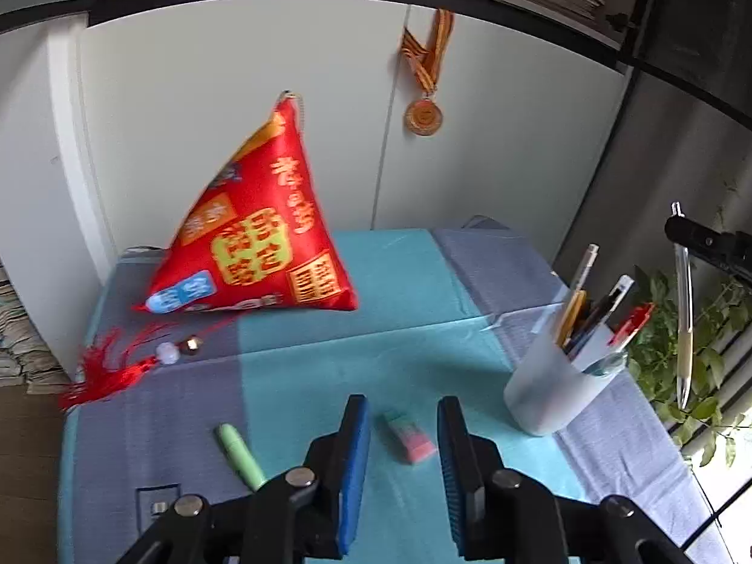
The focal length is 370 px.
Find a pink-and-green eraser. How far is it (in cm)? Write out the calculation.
Pixel: (409, 437)
Opposite edges: (398, 413), (425, 459)
Size in pixels = sqrt((425 - 398)**2 + (459 - 413)**2) = 53 px
Physical size ~ 4.2 cm
Depth = focal length * physical size / size in pixels = 370 * 4.2 / 53 = 29.3 cm
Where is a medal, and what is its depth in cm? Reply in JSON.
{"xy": [424, 117], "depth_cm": 56.6}
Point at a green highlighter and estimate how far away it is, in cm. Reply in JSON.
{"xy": [239, 454], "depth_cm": 23.7}
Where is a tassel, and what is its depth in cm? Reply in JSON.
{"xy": [112, 381], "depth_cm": 24.7}
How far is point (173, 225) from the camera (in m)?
0.556
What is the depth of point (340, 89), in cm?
50.0
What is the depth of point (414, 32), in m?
0.461
